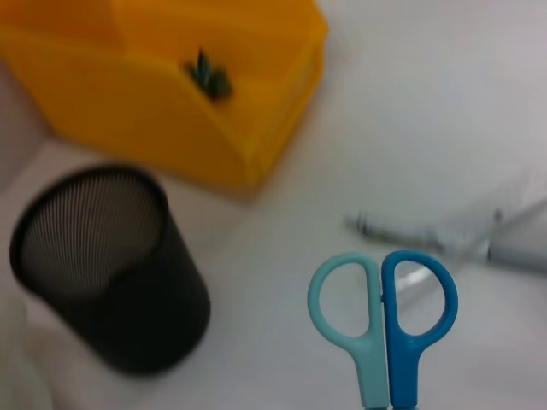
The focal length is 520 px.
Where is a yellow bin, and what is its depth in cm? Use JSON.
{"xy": [172, 128], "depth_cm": 35.3}
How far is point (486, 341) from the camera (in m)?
0.31
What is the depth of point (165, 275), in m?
0.27
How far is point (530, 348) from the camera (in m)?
0.30
